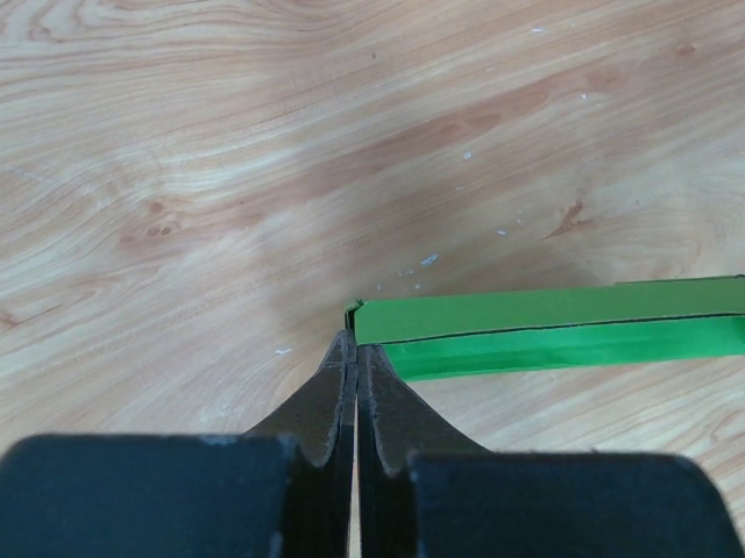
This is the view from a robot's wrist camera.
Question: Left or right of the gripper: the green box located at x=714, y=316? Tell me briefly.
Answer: It's right for the green box.

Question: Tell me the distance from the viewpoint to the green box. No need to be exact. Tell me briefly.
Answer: 5 in or so.

